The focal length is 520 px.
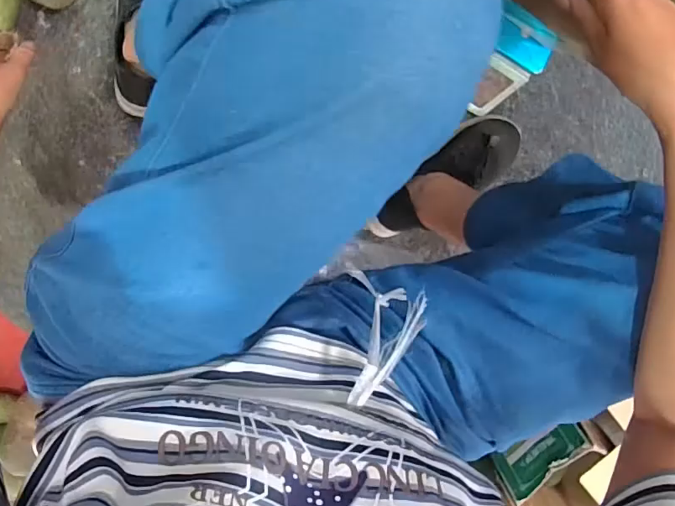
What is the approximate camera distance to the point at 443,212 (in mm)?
570

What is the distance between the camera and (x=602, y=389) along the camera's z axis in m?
0.338

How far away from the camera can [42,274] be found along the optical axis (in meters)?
0.323

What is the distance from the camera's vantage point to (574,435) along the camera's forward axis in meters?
0.654

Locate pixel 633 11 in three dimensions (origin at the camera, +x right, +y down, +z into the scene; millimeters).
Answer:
(175, -140, 240)

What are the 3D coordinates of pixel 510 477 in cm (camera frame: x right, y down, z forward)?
(26.3, 32.5, 68.1)

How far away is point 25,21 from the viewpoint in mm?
494

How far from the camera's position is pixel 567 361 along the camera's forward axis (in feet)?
1.119

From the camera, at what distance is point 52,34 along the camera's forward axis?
0.517m

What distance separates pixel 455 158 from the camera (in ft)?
2.056

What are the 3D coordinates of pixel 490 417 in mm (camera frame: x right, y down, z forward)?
(128, 131, 394)

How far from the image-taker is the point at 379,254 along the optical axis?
535mm
